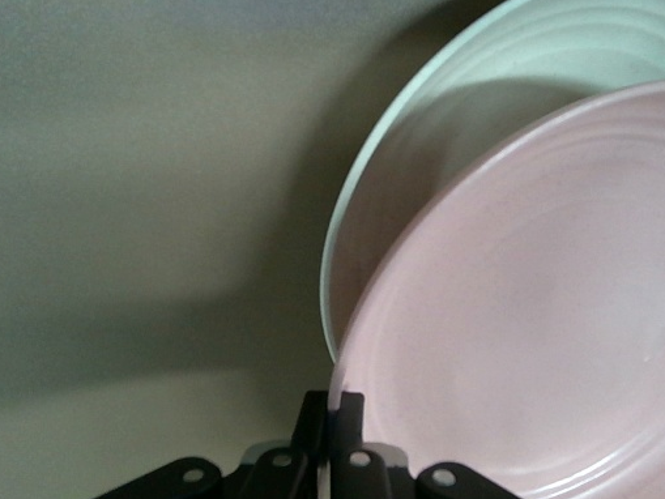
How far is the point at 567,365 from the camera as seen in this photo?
0.618 feet

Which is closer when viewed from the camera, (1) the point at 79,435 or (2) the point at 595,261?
(2) the point at 595,261

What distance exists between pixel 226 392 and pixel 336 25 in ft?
0.474

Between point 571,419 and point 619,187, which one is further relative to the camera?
point 571,419

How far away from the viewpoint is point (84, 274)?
6.79 inches

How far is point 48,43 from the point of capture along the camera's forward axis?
0.139 m

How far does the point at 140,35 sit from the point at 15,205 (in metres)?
0.064

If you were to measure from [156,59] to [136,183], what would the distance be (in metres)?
0.038

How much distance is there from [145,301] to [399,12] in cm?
12.7

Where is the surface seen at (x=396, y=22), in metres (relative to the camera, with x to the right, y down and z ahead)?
(0.020, -0.069, 0.152)

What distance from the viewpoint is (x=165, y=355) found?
194mm

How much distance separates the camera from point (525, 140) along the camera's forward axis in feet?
0.441

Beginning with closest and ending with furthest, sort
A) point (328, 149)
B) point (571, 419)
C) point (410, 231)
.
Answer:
point (410, 231) < point (328, 149) < point (571, 419)

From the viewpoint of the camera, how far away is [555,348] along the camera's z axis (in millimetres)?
184

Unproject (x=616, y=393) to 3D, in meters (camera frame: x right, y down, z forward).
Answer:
(0.115, 0.058, 0.197)

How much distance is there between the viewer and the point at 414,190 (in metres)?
0.172

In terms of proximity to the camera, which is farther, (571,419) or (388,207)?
(571,419)

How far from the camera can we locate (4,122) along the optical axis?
0.146 m

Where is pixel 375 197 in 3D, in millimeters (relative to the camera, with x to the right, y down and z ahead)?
(15, -17, 169)

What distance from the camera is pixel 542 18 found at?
14.9 cm

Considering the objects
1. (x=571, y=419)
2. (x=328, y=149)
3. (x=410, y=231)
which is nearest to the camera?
(x=410, y=231)

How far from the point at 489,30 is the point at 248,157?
0.083 meters
